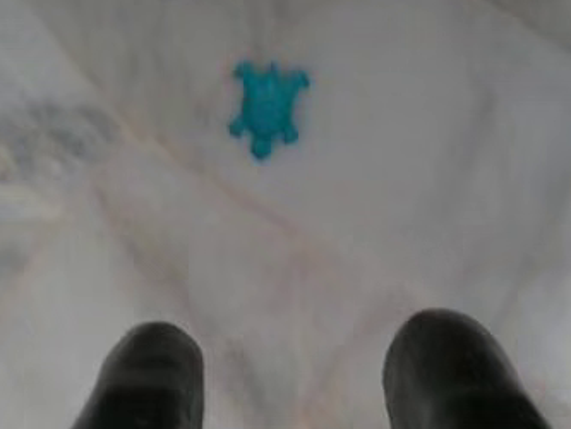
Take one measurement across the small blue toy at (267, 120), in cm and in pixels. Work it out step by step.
True span ~ 9.0 cm
Endpoints: (264, 159), (273, 65)
Span in pixels = sqrt((273 - 264)**2 + (159 - 65)**2) = 94 px
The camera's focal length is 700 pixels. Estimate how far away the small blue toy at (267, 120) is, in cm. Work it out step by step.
Distance = focal length * true span / span in pixels = 700 * 9.0 / 94 = 67.0 cm
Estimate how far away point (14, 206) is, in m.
0.681
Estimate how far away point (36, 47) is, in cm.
68.8
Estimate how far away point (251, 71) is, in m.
0.660
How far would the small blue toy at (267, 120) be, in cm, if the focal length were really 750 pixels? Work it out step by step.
Distance = focal length * true span / span in pixels = 750 * 9.0 / 94 = 71.8 cm
